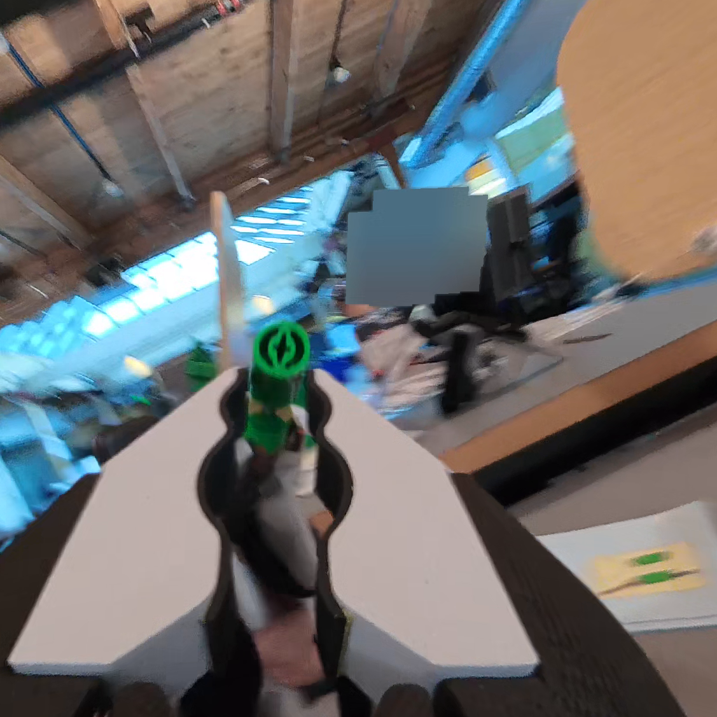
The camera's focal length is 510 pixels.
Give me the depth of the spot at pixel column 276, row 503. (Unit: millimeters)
202 mm

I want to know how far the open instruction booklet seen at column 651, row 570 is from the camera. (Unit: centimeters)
34.3 cm

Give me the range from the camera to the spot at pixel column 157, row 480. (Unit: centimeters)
8.7 cm

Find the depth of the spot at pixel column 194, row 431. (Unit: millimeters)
102 mm

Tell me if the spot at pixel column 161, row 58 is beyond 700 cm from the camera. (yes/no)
No

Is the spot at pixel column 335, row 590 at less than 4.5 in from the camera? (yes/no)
Yes

